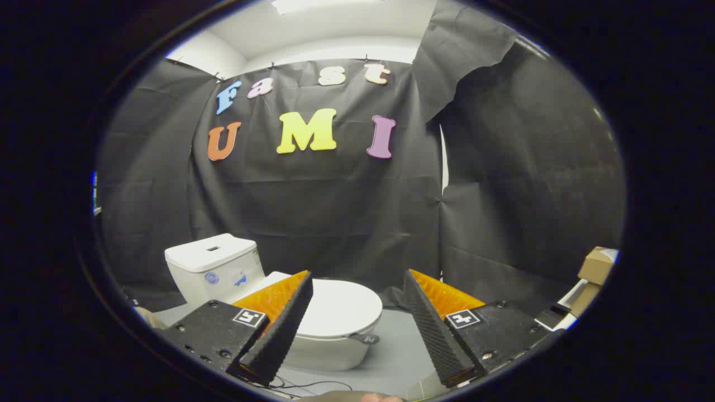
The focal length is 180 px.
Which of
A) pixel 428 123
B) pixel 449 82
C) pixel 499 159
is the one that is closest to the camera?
pixel 499 159

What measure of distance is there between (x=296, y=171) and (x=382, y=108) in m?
0.732

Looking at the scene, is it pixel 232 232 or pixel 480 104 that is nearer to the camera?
pixel 480 104

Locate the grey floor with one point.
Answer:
(396, 346)

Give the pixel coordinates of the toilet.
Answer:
(335, 318)

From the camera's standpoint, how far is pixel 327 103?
100.1cm

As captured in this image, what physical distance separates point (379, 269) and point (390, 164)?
77.4 cm

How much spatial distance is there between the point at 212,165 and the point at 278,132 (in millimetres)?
664

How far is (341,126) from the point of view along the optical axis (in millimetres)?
1030

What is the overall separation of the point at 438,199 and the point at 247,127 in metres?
1.410

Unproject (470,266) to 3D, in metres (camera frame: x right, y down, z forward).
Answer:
(0.491, 0.327, 0.669)

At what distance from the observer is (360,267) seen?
112.0 centimetres

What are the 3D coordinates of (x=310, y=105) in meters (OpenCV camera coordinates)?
(-0.347, -0.757, 0.995)

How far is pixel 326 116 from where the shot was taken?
3.322ft

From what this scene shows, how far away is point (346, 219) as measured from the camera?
1.100 m

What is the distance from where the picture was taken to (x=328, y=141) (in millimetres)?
1030

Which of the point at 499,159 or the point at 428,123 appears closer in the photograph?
the point at 499,159

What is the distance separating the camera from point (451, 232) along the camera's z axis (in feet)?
2.754

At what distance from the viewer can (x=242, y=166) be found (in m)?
1.038
